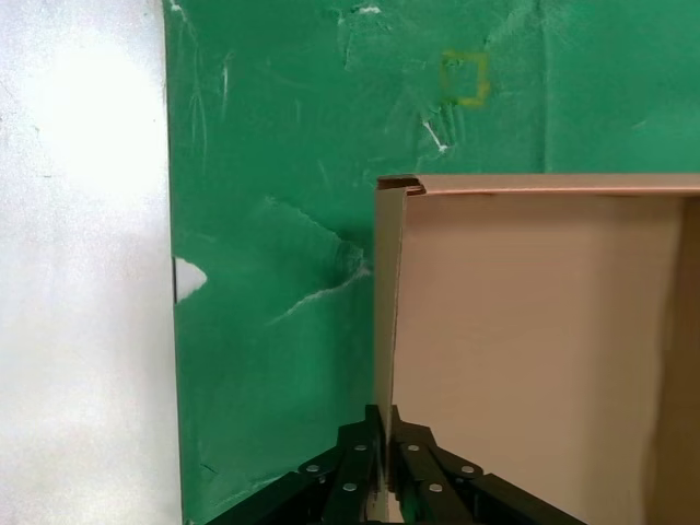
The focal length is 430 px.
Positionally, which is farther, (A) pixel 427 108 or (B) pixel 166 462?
(A) pixel 427 108

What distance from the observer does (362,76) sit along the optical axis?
26.7 centimetres

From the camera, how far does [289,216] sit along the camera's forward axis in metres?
0.255

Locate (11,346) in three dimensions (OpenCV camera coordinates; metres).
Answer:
(-0.167, 0.040, 0.207)

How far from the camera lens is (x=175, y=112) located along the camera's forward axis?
228 millimetres

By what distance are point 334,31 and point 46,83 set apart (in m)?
0.156

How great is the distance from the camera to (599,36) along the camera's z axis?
343 mm

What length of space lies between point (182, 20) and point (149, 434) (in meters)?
0.225

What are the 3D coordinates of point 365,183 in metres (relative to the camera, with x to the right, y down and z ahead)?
(0.009, -0.052, 0.272)

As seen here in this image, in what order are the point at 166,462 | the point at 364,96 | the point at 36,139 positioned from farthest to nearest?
the point at 364,96, the point at 166,462, the point at 36,139

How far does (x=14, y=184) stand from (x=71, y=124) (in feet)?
0.129

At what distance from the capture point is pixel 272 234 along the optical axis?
9.90 inches

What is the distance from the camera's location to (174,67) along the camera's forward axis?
22.6cm

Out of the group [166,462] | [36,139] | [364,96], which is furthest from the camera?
[364,96]

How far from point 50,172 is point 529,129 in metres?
0.308

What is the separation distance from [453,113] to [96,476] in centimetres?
30.6

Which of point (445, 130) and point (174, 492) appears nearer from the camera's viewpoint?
point (174, 492)

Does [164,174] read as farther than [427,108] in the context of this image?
No

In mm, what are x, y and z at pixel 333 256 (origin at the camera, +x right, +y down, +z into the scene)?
(-12, -5, 266)

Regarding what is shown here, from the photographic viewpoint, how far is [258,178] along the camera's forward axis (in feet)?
0.809

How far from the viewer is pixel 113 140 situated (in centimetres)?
21.8

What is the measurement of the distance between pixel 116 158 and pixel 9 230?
60 millimetres

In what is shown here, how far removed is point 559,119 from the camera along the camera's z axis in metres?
0.331
